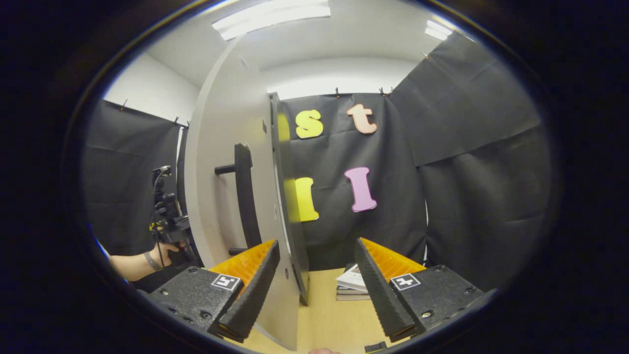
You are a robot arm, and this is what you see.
depth reading for the spot at <400, 157>	33.8 inches.
the spot at <344, 289> vs the spot at <394, 182> farther	The spot at <394, 182>.
camera-to-spot at <410, 116> distance	31.0 inches.
distance between the spot at <400, 157> and the spot at <347, 111>	19.1 inches.
the spot at <344, 289> ↔ the spot at <410, 116> distance	42.9 inches.
